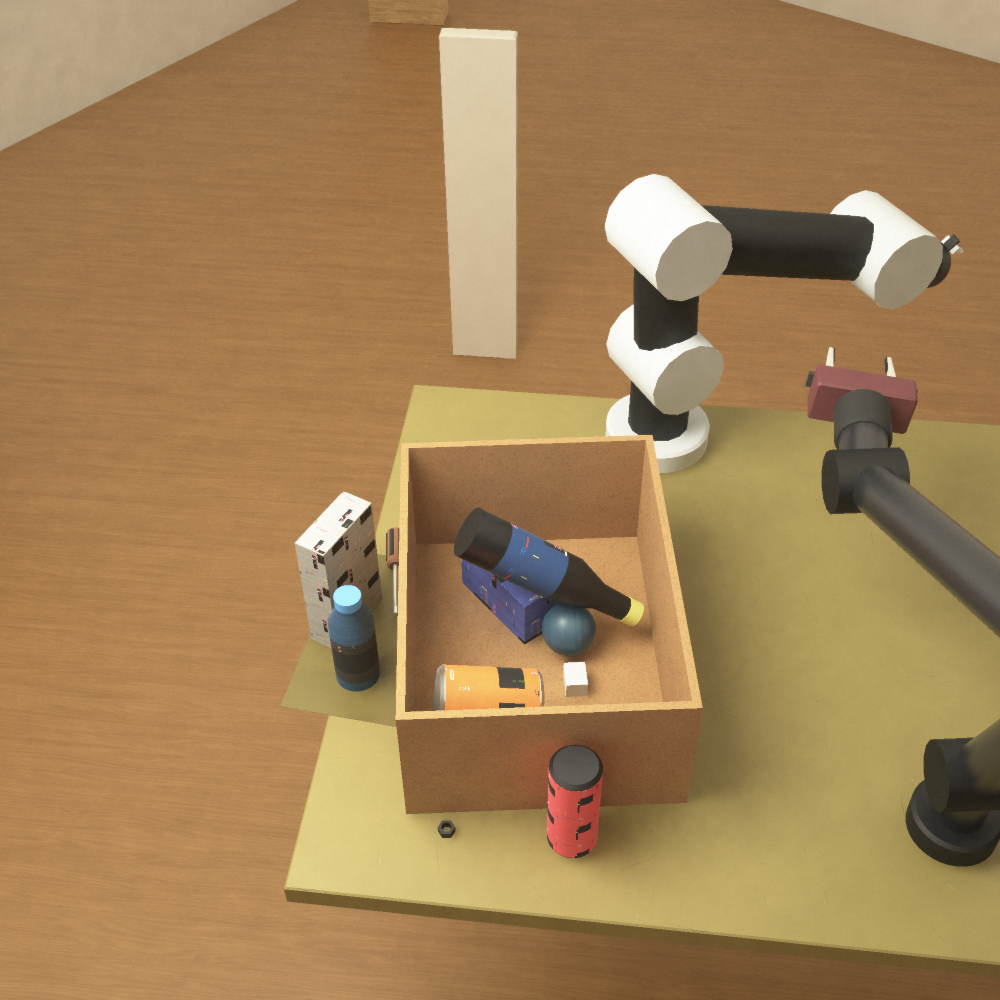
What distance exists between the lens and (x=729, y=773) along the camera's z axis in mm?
1422

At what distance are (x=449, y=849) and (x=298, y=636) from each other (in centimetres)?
121.1

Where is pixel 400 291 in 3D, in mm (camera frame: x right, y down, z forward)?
(-253, -530, 3316)

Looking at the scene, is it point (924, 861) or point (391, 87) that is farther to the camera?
point (391, 87)

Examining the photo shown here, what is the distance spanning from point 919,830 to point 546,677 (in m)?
0.436

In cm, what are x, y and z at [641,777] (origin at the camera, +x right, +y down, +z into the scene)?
(14.7, 28.9, 135.8)

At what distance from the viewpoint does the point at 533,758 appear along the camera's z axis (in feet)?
4.350

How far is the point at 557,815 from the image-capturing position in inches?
51.22

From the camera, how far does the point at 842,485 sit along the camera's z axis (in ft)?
4.627

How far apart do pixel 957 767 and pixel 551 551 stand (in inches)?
18.79

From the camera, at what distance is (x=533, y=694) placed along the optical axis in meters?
1.367

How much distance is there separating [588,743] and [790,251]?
26.23 inches

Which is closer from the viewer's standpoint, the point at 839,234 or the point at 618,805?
the point at 618,805

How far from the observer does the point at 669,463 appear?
1742 millimetres

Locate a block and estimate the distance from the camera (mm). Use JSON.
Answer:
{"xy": [575, 679], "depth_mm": 1484}

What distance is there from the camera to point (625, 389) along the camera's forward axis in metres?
3.034

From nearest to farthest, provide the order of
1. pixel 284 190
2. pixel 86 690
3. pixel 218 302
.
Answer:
1. pixel 86 690
2. pixel 218 302
3. pixel 284 190

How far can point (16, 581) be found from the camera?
8.618 feet

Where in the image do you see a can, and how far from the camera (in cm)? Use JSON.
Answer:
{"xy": [574, 800], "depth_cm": 127.0}
